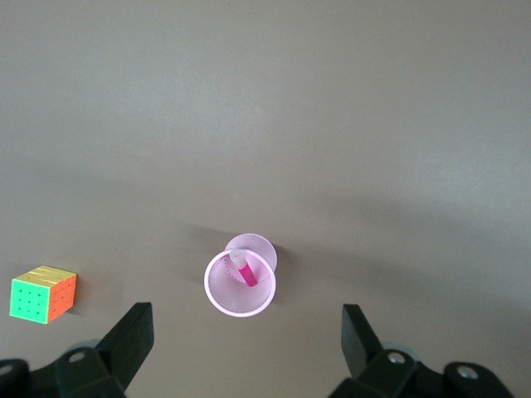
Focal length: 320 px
How much lateral travel brings the tool tip in line with the colour cube near x=43, y=293?
Left by 0.318 meters.
Would you say the pink marker near x=242, y=270 is less than 0.36 meters from the gripper's fingertips?
Yep.
